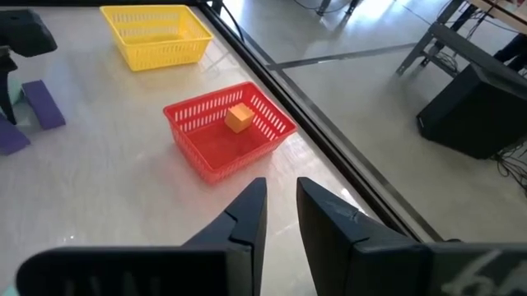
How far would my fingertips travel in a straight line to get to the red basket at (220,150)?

28.5 centimeters

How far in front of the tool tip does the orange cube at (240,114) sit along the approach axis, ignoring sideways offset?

29.3 centimeters

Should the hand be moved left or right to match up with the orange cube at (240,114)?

left

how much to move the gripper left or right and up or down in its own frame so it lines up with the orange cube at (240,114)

left by 4.3 centimeters, down by 3.8 centimeters

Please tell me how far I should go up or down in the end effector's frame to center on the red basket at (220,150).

down by 8.4 centimeters

